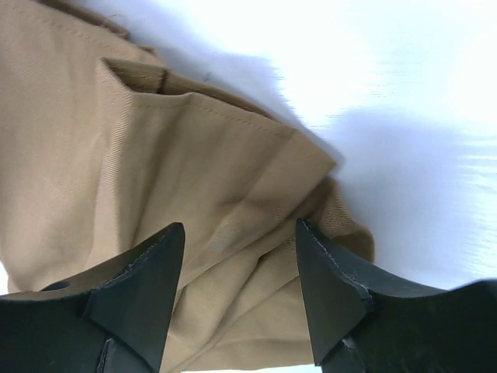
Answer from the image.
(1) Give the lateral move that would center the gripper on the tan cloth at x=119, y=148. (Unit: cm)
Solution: Left: 4.2 centimetres
